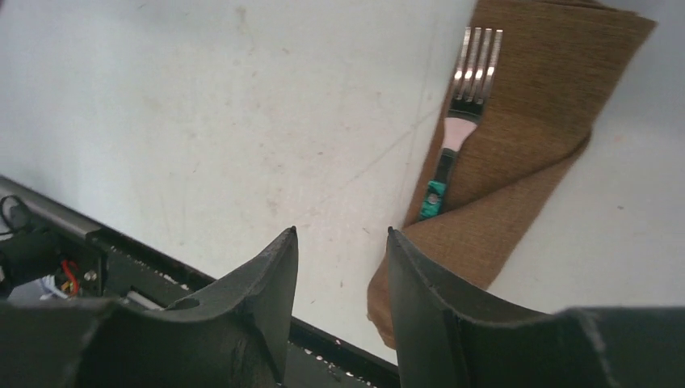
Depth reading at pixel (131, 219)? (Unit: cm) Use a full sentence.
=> By my estimate, pixel (131, 219) is 41.7 cm from the camera.
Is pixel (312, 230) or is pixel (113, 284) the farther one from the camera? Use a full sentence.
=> Comparing pixel (312, 230) with pixel (113, 284), the object at greater depth is pixel (113, 284).
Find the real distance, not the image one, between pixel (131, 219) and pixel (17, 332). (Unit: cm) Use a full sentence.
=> The 3D distance between pixel (131, 219) and pixel (17, 332) comes to 44.9 cm.
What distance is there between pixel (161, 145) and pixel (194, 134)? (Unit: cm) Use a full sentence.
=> The segment joining pixel (161, 145) and pixel (194, 134) has a length of 5.1 cm.
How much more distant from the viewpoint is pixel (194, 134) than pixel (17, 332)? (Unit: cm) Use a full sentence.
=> From the camera, pixel (194, 134) is more distant than pixel (17, 332) by 31.8 cm.
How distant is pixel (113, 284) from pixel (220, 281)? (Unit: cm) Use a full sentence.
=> distance from pixel (220, 281) to pixel (113, 284) is roughly 46.8 cm
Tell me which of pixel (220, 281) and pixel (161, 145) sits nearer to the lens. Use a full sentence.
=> Looking at pixel (220, 281) and pixel (161, 145), what sits nearer the lens is pixel (220, 281).
